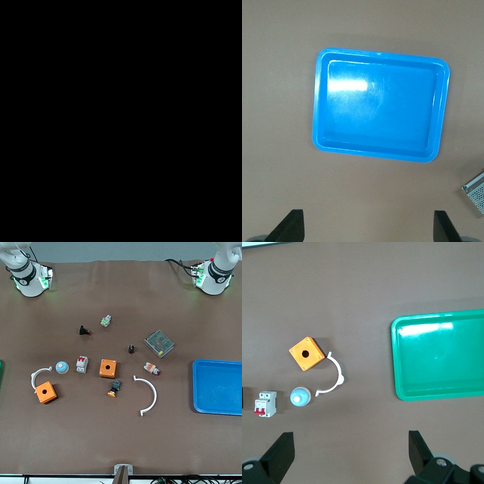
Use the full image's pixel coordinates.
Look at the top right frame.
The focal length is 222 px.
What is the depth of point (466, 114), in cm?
58.5
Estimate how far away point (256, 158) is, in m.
0.623
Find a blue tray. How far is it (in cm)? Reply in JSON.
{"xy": [381, 105], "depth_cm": 58.7}
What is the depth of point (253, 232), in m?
0.661
